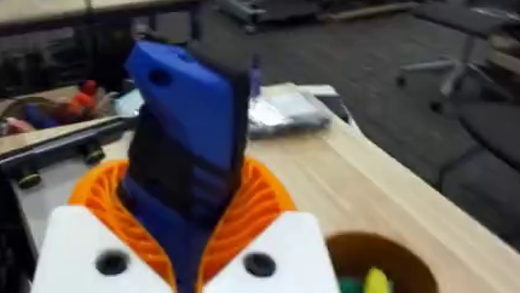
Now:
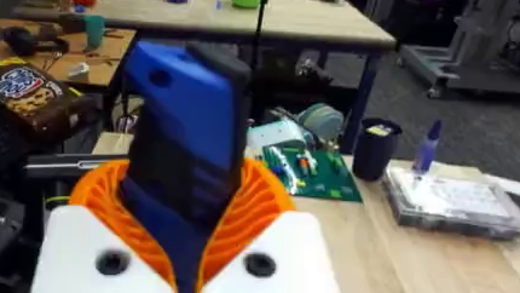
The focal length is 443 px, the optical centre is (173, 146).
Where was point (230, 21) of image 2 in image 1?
[60, 5]
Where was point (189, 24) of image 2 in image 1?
[21, 17]
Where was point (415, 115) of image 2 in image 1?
[241, 52]
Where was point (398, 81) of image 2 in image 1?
[220, 26]
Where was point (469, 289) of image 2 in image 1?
[305, 167]
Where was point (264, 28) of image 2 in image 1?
[94, 6]
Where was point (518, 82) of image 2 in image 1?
[308, 4]
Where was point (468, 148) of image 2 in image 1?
[286, 68]
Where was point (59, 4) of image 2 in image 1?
out of view
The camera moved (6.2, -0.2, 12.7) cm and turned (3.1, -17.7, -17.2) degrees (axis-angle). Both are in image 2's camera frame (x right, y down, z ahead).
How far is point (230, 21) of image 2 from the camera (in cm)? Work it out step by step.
Same point in image 1: (60, 5)
Lens distortion: small
With the camera's turn undone = (60, 5) rotated by (-3.1, 17.7, 17.2) degrees = (239, 27)
Parallax in x = 239 - 230 = 9 px, too small to triangulate
Estimated depth ≈ 221.9 cm
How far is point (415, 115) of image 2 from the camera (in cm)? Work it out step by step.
Same point in image 1: (241, 52)
Lens distortion: small
With the camera's turn undone = (241, 52) rotated by (-3.1, 17.7, 17.2) degrees = (415, 116)
Parallax in y = 116 - 115 = 1 px, too small to triangulate
Estimated depth ≈ 320.2 cm
